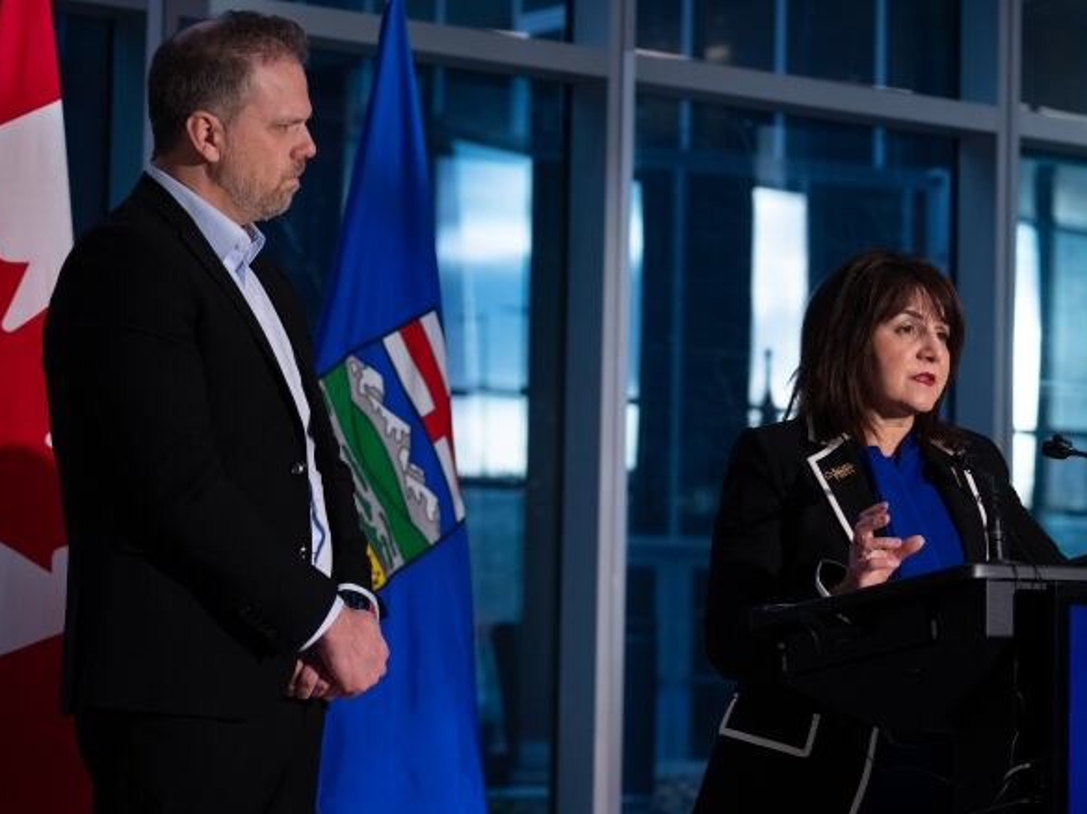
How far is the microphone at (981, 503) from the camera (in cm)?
534.0
